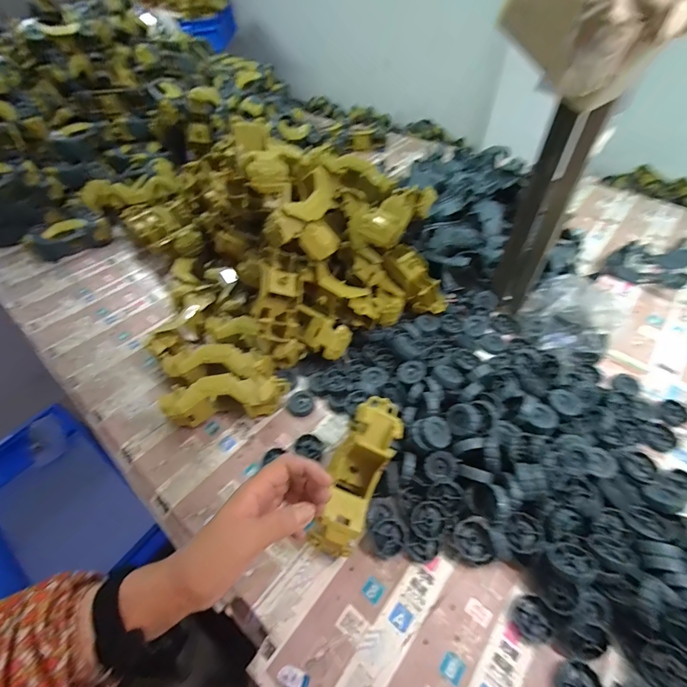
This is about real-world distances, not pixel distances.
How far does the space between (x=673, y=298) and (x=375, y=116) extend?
2120 mm

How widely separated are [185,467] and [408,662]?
1.118ft

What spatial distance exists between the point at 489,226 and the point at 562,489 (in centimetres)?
45.1

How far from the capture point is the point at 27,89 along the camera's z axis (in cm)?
97.0

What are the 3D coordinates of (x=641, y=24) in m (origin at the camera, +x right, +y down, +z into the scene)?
(0.229, -0.246, 0.271)

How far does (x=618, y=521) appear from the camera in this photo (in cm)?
39.2

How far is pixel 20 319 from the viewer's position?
710mm

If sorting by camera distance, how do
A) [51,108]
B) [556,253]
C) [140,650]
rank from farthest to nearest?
[51,108] > [556,253] > [140,650]

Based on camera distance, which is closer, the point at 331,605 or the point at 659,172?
the point at 331,605

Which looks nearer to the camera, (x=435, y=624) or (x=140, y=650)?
(x=140, y=650)

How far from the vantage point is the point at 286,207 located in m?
0.502

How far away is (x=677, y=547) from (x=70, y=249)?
1208 mm

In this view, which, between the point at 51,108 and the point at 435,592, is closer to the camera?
the point at 435,592

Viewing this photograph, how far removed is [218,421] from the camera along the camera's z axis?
0.525m

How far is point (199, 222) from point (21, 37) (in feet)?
2.743

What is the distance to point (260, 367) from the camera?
0.525 meters

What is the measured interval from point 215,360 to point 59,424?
3.715 ft

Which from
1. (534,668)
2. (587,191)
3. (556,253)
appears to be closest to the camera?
(534,668)

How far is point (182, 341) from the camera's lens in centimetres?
59.0

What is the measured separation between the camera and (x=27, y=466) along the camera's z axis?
121.8cm

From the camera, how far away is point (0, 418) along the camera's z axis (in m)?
1.569

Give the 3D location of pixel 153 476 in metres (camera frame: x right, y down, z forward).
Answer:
(-0.258, 0.181, 0.478)

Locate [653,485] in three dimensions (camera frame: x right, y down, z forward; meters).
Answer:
(0.372, 0.170, 0.421)
